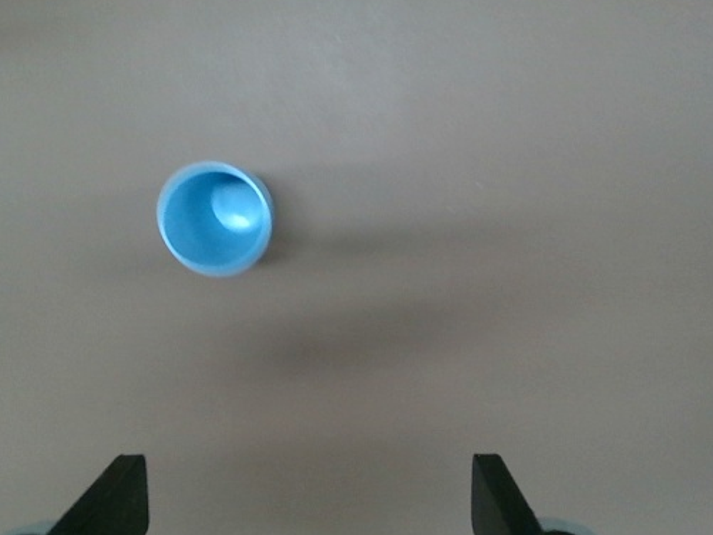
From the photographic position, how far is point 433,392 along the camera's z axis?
54.4 cm

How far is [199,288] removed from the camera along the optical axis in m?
0.510

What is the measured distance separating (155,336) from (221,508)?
0.198 meters

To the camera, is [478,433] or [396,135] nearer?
[396,135]

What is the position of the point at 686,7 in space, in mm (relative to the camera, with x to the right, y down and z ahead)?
(276, -217, 459)

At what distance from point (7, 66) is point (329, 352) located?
14.77 inches

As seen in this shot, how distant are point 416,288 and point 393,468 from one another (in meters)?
0.193

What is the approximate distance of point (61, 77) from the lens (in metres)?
0.457

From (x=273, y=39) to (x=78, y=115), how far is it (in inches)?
7.12

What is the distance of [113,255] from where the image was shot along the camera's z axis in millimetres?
498

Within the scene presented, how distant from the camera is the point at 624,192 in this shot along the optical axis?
1.635ft

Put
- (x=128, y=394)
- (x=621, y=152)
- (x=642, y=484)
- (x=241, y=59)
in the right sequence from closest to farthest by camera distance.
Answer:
(x=241, y=59) < (x=621, y=152) < (x=128, y=394) < (x=642, y=484)

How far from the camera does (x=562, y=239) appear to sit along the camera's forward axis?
508mm

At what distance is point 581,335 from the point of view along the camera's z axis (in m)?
0.533

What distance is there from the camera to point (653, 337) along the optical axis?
53.7cm

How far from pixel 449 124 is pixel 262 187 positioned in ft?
0.557

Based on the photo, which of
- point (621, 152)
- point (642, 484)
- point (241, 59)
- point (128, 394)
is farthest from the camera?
point (642, 484)

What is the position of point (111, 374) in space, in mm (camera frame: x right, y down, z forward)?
(-237, 104, 529)

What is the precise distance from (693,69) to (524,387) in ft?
1.059

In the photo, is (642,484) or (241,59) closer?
(241,59)

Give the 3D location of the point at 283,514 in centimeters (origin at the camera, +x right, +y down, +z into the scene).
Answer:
(-7.6, 25.7, 57.6)

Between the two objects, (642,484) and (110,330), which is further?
(642,484)

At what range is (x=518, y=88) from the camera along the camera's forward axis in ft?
1.547
